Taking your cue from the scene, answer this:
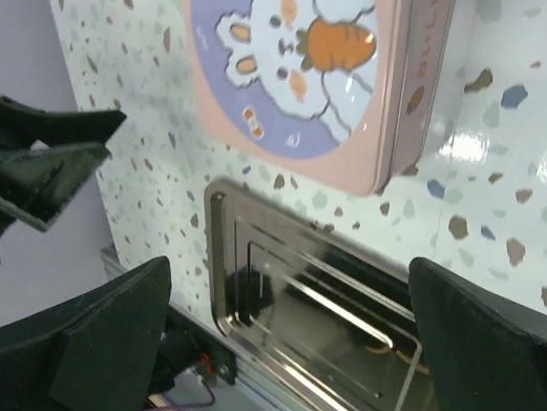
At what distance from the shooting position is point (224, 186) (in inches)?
18.21

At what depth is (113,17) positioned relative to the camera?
0.502 m

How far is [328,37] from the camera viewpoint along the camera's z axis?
0.783ft

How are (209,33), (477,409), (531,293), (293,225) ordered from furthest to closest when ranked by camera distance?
(293,225)
(209,33)
(531,293)
(477,409)

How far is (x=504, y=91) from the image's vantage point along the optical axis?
243 millimetres

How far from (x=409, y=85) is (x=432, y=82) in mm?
30

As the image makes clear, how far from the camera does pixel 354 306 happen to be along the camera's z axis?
40.1cm

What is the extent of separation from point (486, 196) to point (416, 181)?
5.1 centimetres

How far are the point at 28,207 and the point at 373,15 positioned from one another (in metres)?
0.295

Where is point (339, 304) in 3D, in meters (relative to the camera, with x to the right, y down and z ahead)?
(0.068, 0.100, 0.415)

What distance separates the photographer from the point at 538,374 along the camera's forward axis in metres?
0.069

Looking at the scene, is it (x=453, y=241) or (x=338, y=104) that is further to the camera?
(x=453, y=241)

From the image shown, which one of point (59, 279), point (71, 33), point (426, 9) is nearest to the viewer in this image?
point (426, 9)

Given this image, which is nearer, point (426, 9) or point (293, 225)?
point (426, 9)

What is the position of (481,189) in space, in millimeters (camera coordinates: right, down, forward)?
(141, -11, 273)

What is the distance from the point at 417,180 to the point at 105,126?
30.8 cm

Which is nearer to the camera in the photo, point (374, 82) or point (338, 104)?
point (374, 82)

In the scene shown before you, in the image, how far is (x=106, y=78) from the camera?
0.568 metres

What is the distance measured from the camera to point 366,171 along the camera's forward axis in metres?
0.259

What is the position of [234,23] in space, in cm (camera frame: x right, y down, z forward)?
(-2.6, -12.4, 28.7)

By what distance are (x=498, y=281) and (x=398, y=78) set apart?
0.551 feet

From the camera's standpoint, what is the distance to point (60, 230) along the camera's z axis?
2.506 feet

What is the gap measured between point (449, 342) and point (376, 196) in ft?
0.767
